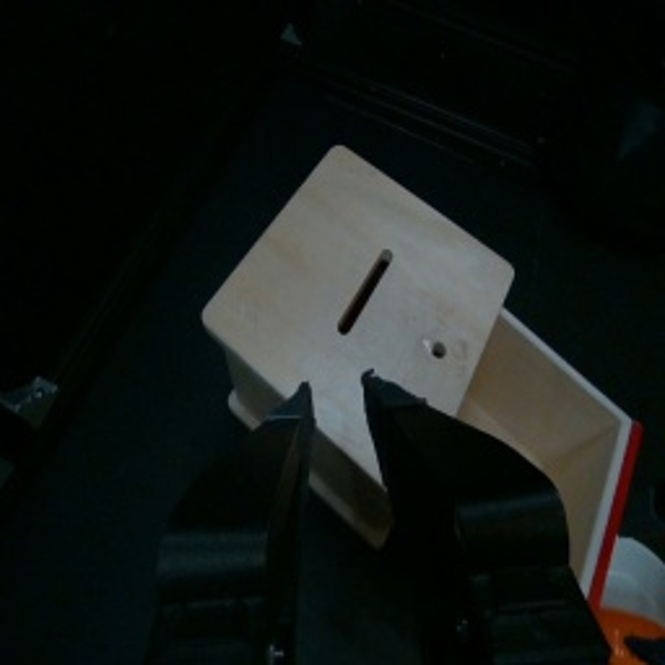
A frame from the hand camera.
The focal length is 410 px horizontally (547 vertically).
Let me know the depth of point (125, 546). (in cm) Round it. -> 33 centimetres
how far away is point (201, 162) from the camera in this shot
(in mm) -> 480 millimetres
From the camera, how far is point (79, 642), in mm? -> 302 millimetres
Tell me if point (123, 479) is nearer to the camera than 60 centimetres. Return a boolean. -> True
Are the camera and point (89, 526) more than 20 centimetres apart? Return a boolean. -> True
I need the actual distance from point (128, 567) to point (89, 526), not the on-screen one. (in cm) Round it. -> 4 centimetres
